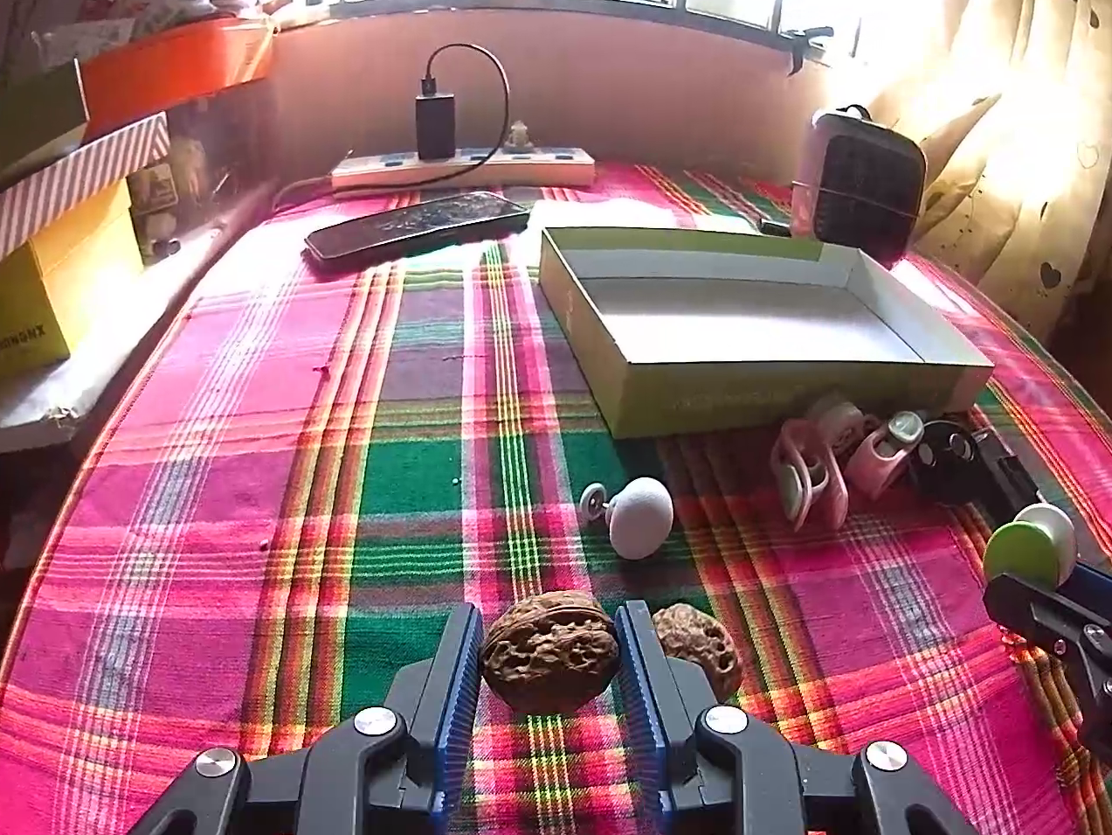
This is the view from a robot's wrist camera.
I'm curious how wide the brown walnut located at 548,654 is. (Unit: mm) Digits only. 28
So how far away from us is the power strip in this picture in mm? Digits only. 448
